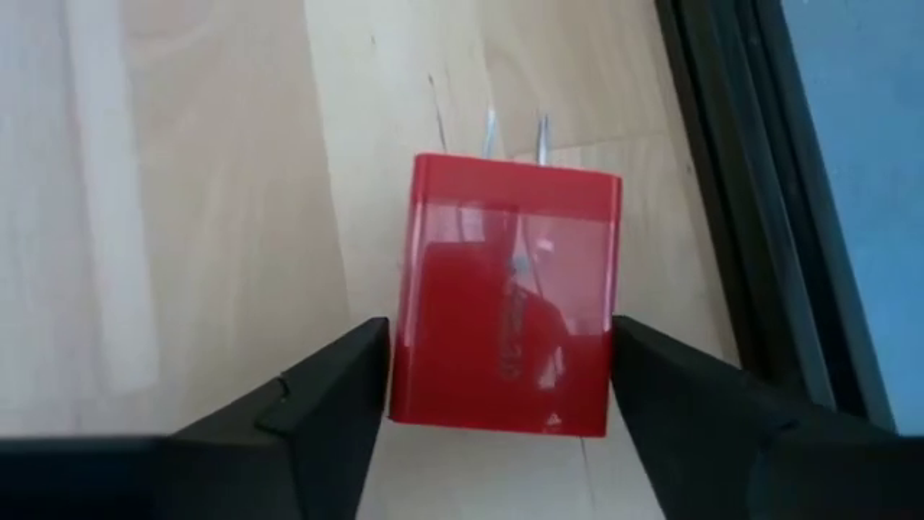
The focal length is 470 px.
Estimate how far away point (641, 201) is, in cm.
12.8
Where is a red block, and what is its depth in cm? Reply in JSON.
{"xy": [508, 283], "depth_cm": 9.4}
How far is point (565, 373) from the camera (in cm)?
9.3
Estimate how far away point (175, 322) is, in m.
0.115
